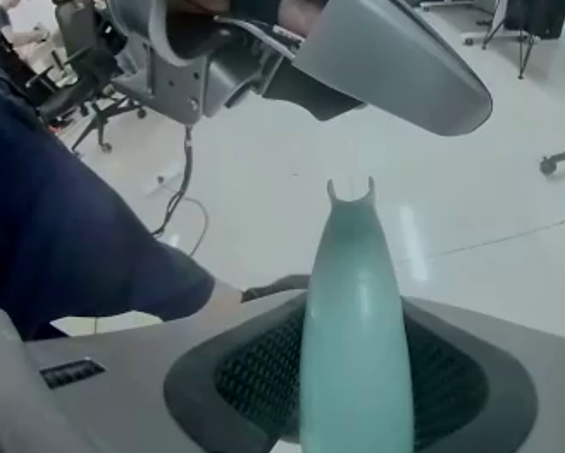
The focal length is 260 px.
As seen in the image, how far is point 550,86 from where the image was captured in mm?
838

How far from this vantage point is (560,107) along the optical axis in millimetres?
761

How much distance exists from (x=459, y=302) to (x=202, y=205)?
1.074 meters

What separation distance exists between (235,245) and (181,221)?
322mm

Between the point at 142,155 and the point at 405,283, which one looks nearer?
the point at 405,283

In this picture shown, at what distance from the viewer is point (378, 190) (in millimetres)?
949

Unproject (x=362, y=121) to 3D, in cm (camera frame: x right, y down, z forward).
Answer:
(38.4, -51.4, 116.9)

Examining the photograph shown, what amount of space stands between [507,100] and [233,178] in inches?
58.19

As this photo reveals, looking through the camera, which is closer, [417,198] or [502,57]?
[417,198]

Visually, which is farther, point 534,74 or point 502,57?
point 502,57

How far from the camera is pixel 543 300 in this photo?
1.799 ft

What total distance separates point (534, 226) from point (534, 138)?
0.492 metres

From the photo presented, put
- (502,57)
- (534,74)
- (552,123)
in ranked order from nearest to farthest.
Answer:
(552,123) < (534,74) < (502,57)

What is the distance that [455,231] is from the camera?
76.1 cm

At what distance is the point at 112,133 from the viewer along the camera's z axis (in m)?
1.949

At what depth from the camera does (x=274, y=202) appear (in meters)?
1.086

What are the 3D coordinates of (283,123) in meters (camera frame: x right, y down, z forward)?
(-0.011, -0.551, 1.348)

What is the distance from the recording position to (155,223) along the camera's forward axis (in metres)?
1.230

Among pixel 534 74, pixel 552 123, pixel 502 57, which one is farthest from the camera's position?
pixel 502 57

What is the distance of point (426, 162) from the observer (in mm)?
928

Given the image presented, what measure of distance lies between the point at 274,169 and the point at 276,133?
0.258 meters

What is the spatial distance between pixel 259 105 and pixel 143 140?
84.6 cm

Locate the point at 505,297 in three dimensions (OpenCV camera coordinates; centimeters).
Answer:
(63.5, 25.3, 60.9)
